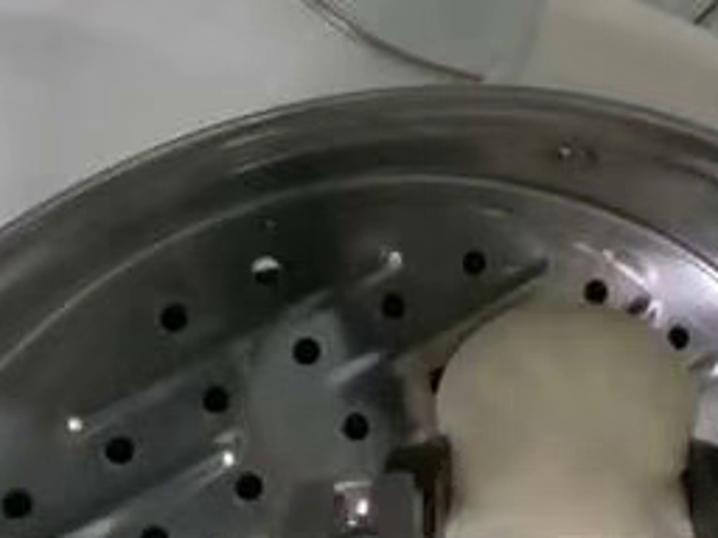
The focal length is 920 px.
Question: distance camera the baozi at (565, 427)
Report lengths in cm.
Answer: roughly 21.8 centimetres

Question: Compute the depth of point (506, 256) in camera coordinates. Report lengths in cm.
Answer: roughly 25.2 centimetres

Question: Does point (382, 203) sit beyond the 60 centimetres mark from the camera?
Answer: no

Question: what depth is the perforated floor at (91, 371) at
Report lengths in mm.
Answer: roughly 256 millimetres

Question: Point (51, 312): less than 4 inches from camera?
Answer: no

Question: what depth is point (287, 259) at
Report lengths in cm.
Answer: roughly 25.5 centimetres

